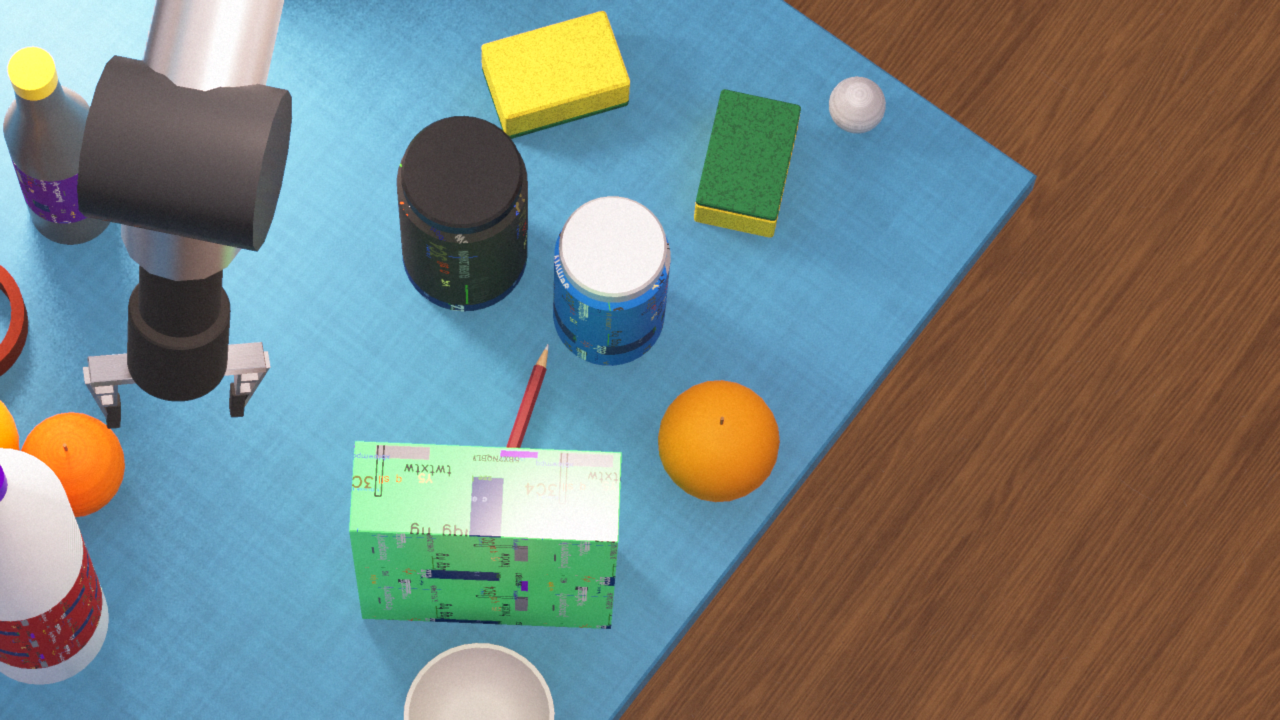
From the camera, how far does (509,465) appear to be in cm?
232.9

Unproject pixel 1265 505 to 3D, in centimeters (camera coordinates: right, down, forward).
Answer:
(57.3, 13.3, 342.2)

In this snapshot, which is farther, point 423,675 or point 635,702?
point 635,702

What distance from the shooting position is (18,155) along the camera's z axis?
2.454 m

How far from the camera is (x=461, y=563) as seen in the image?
2.370 m

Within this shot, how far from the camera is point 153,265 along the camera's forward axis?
2042 mm

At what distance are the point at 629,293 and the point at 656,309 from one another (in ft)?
0.194

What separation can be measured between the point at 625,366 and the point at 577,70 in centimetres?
21.1

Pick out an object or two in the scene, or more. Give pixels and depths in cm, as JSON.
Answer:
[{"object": "bottle", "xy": [48, 147], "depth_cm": 244.0}, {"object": "jar", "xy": [463, 213], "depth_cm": 243.5}]

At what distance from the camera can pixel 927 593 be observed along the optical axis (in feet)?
11.104

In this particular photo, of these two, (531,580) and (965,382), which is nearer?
(531,580)

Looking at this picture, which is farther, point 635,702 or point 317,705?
point 635,702

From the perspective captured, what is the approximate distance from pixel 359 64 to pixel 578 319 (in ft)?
0.917

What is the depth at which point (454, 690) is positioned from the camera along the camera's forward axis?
2.480m

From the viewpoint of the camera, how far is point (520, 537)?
2314 mm

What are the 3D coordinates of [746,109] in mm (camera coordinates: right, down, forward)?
(74, -174, 2593)

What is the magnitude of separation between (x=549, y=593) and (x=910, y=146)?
440 millimetres

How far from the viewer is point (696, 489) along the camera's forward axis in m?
2.490
